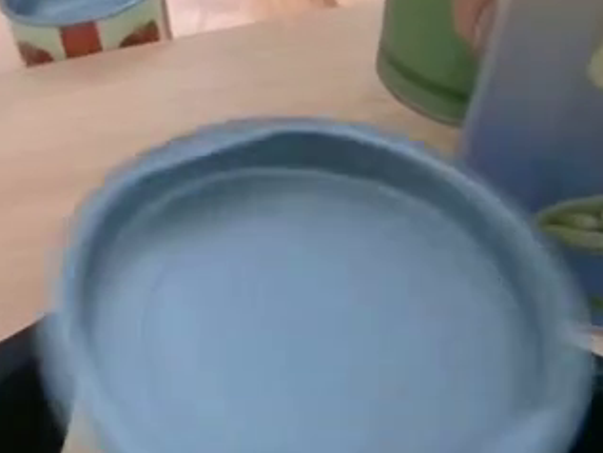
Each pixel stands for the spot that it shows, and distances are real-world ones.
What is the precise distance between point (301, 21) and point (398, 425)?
181mm

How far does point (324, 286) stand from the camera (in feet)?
0.312

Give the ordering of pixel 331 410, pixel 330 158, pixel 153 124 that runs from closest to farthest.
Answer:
pixel 331 410, pixel 330 158, pixel 153 124

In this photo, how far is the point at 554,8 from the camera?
0.103 meters

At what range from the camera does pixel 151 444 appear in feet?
0.252

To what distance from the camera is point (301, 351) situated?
0.089 meters

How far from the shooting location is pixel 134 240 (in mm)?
95

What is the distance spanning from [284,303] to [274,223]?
0.014 meters

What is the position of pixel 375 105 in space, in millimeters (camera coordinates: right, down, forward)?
(22, -38, 198)

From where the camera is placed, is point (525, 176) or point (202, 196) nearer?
point (202, 196)

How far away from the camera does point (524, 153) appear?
12.1cm

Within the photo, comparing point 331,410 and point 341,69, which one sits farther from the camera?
point 341,69

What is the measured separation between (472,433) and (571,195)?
0.180 ft

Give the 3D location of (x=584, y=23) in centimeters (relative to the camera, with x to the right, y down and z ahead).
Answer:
(4.2, -3.1, 9.9)

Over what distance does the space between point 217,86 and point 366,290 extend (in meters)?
0.130

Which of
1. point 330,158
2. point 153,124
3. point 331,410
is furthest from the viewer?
point 153,124

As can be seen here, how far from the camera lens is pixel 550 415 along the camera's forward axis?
8.2 cm

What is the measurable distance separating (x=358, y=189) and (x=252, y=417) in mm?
42

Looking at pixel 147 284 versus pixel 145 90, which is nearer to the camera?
pixel 147 284

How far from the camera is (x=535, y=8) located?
107mm

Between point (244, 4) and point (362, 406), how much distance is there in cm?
27.3

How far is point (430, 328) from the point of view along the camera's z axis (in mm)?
92

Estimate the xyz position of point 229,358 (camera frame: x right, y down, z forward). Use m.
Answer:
(-0.011, 0.019, 0.088)
